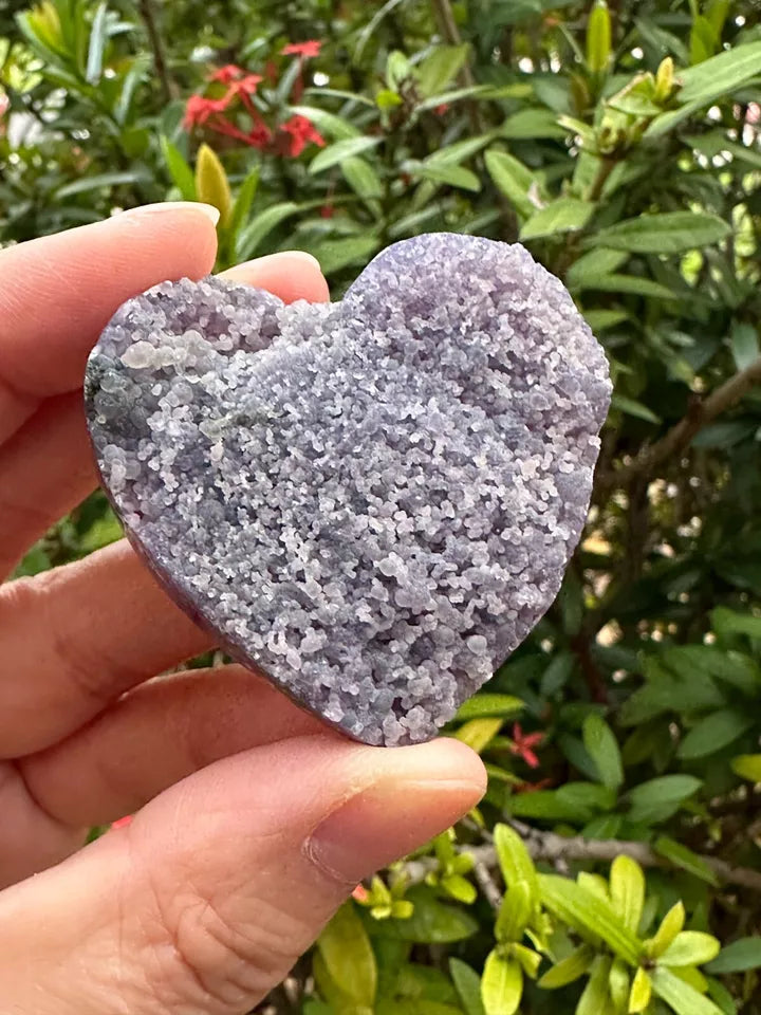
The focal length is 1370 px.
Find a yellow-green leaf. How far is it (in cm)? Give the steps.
Position in the image: (350, 956)
Edge pixels: (337, 911), (363, 1003)
Apparent size = sqrt((363 - 337)^2 + (1003 - 911)^2) = 96 px
Physical size ≈ 3.0 cm
Depth = focal length * physical size / apparent size = 1370 * 3.0 / 96 = 42.8 cm
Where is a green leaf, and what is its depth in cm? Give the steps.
Position in the image: (664, 233)
Edge pixels: (588, 241), (730, 227)
Apparent size = sqrt((730 - 588)^2 + (241 - 227)^2) = 143 px
Physical size ≈ 4.5 cm
Depth = focal length * physical size / apparent size = 1370 * 4.5 / 143 = 43.1 cm
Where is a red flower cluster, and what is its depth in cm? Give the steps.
Position in the image: (244, 96)
Edge pixels: (185, 108), (310, 121)
Apparent size = sqrt((310 - 185)^2 + (121 - 108)^2) = 126 px
Physical size ≈ 4.6 cm
Depth = focal length * physical size / apparent size = 1370 * 4.6 / 126 = 50.0 cm
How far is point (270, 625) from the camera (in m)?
0.330
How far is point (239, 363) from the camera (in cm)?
34.3
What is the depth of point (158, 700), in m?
0.430
